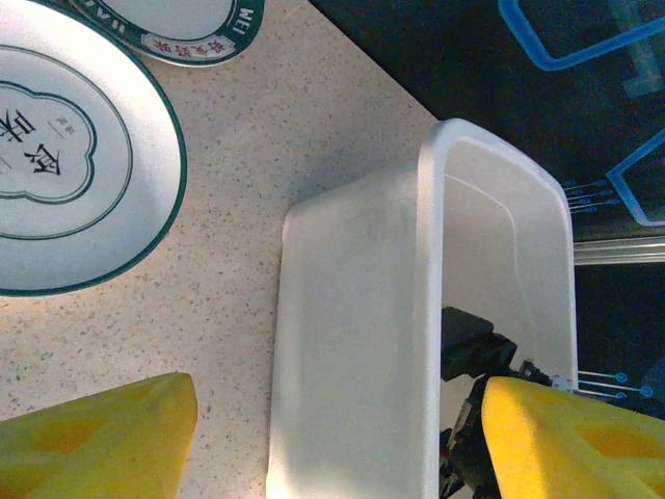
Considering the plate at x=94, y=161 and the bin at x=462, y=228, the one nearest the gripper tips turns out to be the plate.
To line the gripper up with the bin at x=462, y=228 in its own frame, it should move 13.2 cm to the right and 10.4 cm down.
